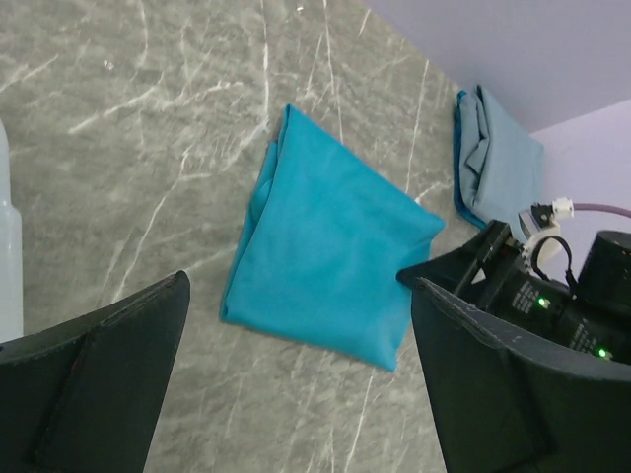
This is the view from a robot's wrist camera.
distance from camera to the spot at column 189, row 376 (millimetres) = 300
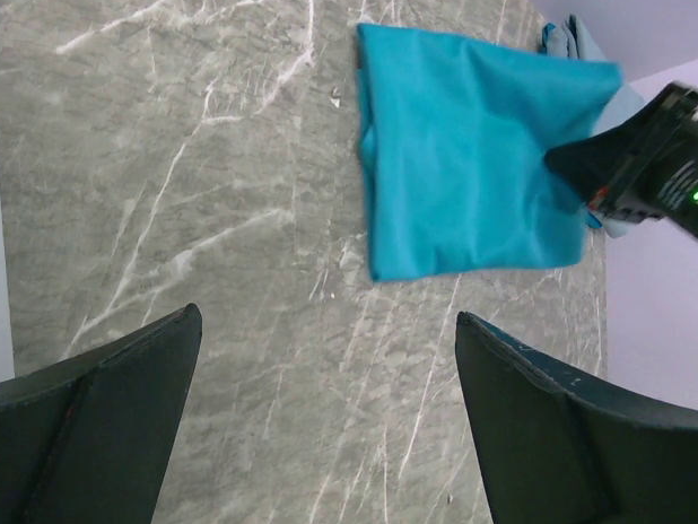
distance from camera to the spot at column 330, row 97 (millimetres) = 361
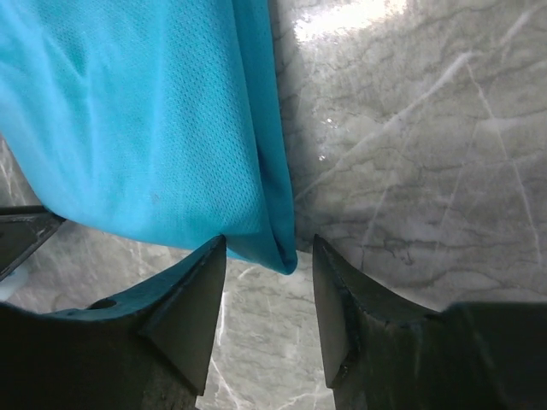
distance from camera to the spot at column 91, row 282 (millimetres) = 326
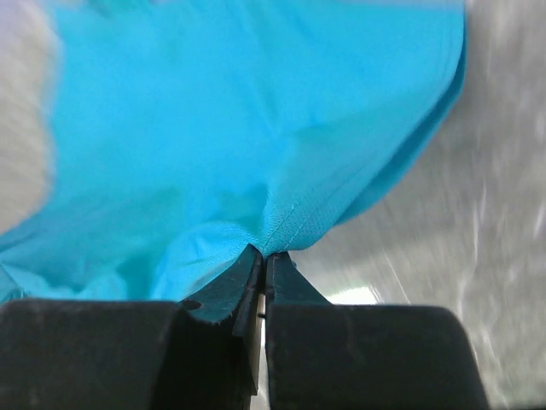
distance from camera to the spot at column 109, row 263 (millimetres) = 475
